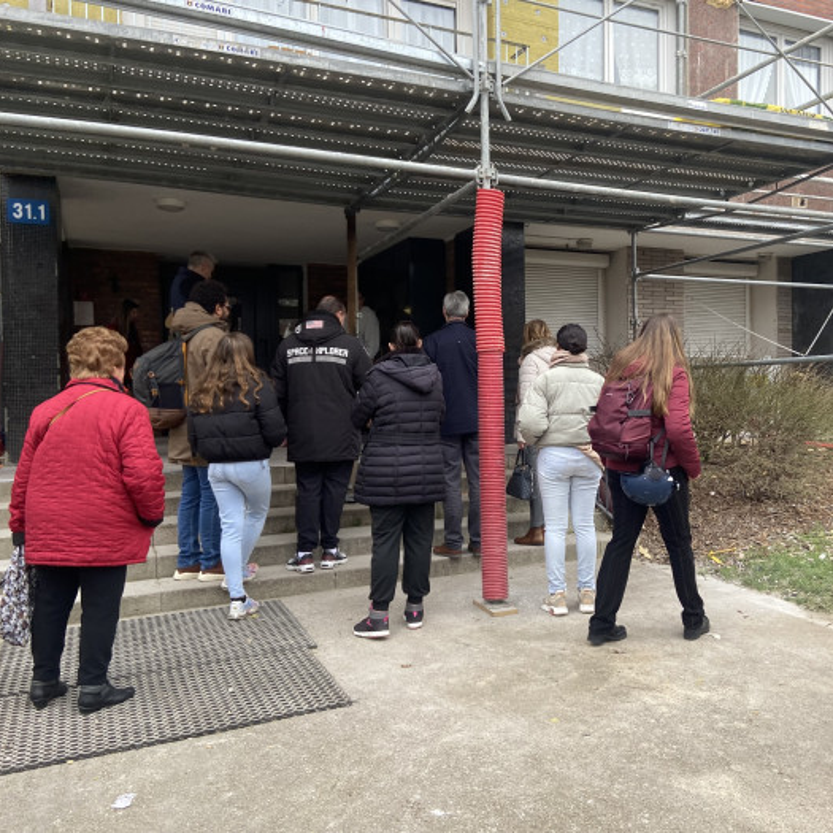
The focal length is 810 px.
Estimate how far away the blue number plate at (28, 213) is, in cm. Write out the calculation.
Opposite edges: (5, 210), (50, 213)
Physical span ≈ 38.4 cm
Span in the image = √((50 − 5)² + (213 − 210)²) = 45 px
Depth = focal length × physical span ÷ span in the image = 810 × 38.4 ÷ 45 = 691.2 cm
